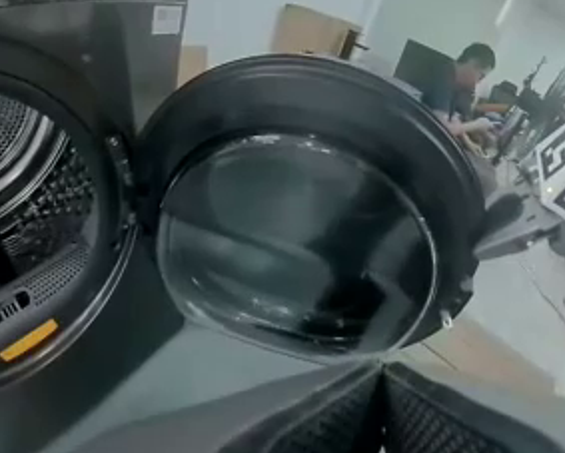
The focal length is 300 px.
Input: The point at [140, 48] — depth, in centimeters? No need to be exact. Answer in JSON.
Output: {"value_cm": 33}
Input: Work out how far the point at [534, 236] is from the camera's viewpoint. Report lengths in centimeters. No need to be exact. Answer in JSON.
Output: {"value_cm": 24}
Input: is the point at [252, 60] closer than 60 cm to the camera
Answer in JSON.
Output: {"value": true}
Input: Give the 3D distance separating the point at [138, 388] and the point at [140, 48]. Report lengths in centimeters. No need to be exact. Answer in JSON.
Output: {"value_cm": 71}
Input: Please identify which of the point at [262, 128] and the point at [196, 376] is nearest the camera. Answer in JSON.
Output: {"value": "point at [262, 128]"}
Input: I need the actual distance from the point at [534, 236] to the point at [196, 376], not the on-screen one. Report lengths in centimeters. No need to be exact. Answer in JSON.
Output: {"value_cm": 77}
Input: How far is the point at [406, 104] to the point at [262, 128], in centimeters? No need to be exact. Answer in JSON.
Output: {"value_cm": 14}
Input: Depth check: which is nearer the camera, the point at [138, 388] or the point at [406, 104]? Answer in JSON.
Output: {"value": "point at [406, 104]"}
